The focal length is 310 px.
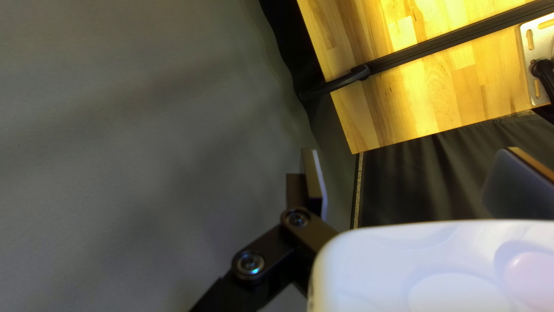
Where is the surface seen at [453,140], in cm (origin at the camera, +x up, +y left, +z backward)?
(4.3, -37.9, -66.0)

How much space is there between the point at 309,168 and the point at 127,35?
317 mm

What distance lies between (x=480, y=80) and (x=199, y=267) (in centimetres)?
51.2

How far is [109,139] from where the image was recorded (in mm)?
284

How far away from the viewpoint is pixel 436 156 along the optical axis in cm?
65.0

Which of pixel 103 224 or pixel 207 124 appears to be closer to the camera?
pixel 103 224

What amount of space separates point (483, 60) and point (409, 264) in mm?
546

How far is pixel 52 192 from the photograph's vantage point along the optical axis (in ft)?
0.768

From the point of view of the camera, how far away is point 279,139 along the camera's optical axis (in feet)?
1.761

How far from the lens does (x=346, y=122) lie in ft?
1.943

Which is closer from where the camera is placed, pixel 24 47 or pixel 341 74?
pixel 24 47

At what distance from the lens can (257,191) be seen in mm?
441

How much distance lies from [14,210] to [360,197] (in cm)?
57.2

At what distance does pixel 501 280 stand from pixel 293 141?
51.7cm

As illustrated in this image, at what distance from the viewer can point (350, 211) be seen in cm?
65.2

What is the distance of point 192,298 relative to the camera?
0.300m

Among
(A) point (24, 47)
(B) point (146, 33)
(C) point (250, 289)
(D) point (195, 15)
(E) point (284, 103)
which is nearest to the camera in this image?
(C) point (250, 289)

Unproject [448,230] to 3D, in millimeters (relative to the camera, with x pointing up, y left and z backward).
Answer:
(-17, -43, -77)

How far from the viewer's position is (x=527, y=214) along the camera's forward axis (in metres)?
0.122

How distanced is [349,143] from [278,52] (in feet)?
0.798

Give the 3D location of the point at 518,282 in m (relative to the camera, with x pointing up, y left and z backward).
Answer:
(-0.025, -0.050, -0.064)

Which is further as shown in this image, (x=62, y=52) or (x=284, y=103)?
(x=284, y=103)

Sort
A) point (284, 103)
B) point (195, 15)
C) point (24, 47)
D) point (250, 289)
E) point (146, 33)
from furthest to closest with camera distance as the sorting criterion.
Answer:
point (284, 103), point (195, 15), point (146, 33), point (24, 47), point (250, 289)
